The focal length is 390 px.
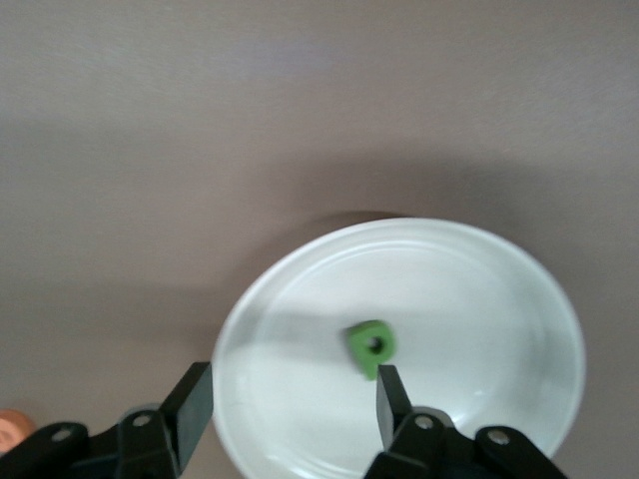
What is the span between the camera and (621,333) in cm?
22.4

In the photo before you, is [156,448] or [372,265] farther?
[372,265]

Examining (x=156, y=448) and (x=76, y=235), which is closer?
(x=156, y=448)

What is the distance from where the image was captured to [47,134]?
0.192m

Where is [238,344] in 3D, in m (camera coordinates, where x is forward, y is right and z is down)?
(0.203, -0.044, 0.055)

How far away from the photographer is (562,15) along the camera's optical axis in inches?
6.99

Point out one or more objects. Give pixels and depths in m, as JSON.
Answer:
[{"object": "beige plate", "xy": [498, 299], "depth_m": 0.206}]

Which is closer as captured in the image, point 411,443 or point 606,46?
point 411,443

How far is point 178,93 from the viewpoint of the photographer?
0.187 m

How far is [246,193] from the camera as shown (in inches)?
7.88

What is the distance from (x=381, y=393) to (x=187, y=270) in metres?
0.127

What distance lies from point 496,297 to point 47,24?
0.259 metres

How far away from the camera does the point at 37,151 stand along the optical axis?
194 mm

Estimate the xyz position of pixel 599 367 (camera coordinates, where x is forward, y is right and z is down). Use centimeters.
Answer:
(23.1, 16.7, 7.6)

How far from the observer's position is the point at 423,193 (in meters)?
0.200

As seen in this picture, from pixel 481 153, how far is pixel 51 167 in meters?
0.220

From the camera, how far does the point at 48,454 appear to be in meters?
0.097

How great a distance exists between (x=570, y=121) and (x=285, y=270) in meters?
0.160
